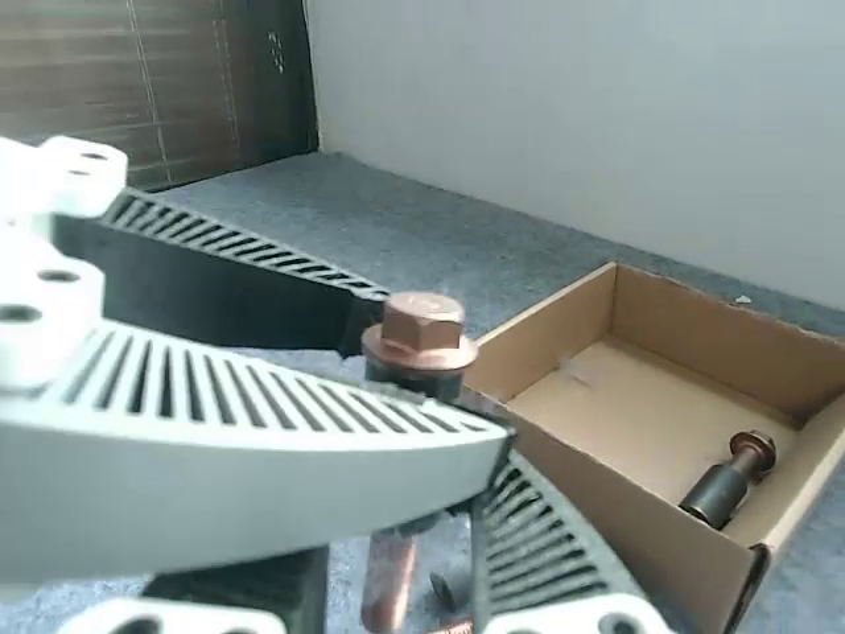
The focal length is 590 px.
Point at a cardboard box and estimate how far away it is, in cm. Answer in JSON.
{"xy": [667, 370], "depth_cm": 35.5}
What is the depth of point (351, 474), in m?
0.071
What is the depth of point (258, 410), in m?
0.070
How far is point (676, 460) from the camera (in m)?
0.293
